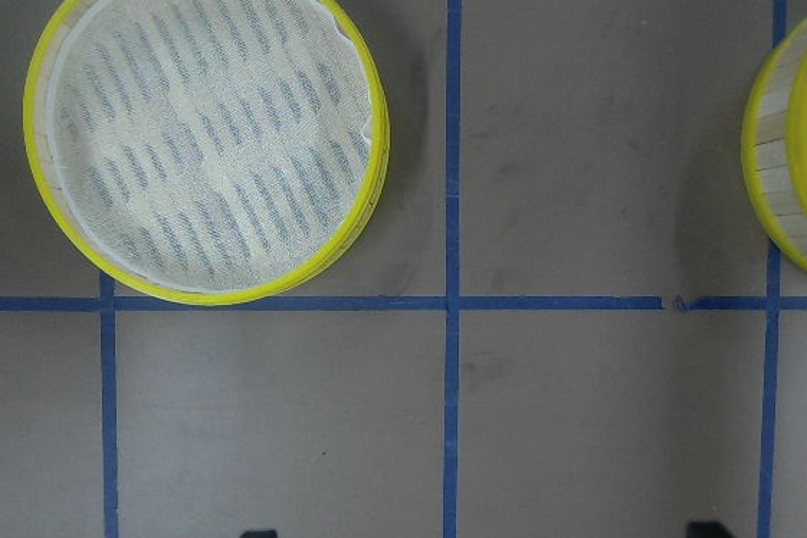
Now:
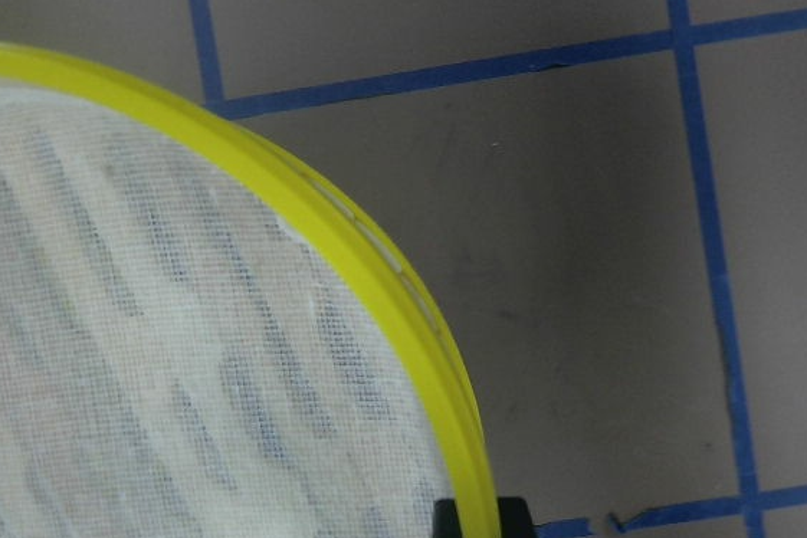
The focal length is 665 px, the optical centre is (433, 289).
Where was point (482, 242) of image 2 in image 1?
[624, 90]
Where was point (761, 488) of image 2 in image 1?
[781, 293]
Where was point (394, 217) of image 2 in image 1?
[566, 62]
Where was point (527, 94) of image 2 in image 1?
out of view
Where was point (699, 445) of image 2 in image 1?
[746, 257]
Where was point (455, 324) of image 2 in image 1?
[595, 145]
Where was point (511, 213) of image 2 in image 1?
[647, 73]
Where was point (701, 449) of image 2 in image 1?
[746, 260]
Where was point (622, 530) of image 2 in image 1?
[685, 308]
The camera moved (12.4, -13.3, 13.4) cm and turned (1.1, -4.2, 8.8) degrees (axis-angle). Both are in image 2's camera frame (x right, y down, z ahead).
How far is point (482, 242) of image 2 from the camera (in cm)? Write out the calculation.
In image 1: (624, 90)
Lens distortion: small
Corrected for the turn = (624, 90) rotated by (-1.1, 4.2, -8.8) degrees = (644, 68)
Shift in y = 68 - 242 = -174 px
Pixels from centre = 68 - 289 = -221 px
Depth = (focal length * move down - pixels from centre * move ahead) / shift = (665 * (-13.3) - (-221) * 13.4) / (-174) = (-8844.5 - (-2961.4)) / (-174) = -5883.1 / (-174) = 33.8 cm
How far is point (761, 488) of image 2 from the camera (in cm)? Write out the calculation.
In image 1: (781, 293)
Lens distortion: small
Corrected for the turn = (781, 293) rotated by (-1.1, 4.2, -8.8) degrees = (843, 247)
Shift in y = 247 - 488 = -241 px
Pixels from centre = 247 - 289 = -42 px
Depth = (focal length * move down - pixels from centre * move ahead) / shift = (665 * (-13.3) - (-42) * 13.4) / (-241) = (-8844.5 - (-562.8)) / (-241) = -8281.7 / (-241) = 34.4 cm
